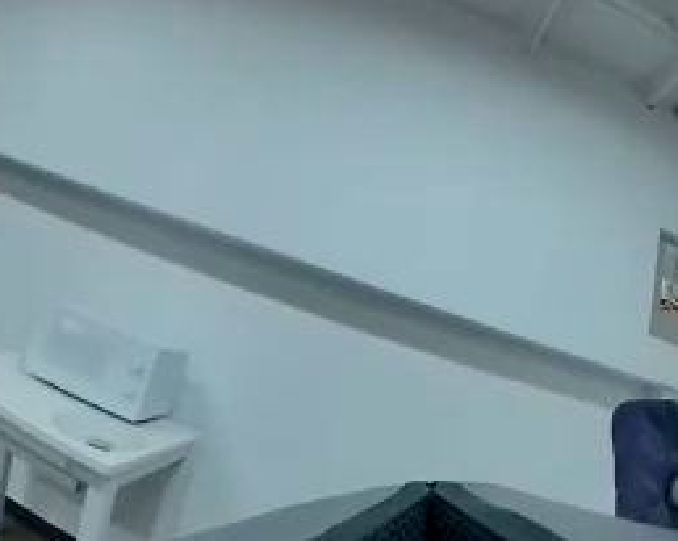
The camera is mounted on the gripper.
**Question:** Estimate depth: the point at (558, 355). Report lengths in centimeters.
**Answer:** I'd estimate 151.6 cm.

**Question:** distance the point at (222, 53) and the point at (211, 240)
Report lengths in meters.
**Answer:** Estimated: 0.905 m.

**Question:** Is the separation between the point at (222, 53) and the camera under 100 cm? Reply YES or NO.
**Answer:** NO.

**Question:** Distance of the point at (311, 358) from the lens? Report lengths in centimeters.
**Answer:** Roughly 158.4 cm from the viewpoint.

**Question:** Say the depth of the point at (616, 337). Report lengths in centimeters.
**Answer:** It's about 139.9 cm away.

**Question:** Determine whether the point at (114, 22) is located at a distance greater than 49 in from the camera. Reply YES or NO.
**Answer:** YES.

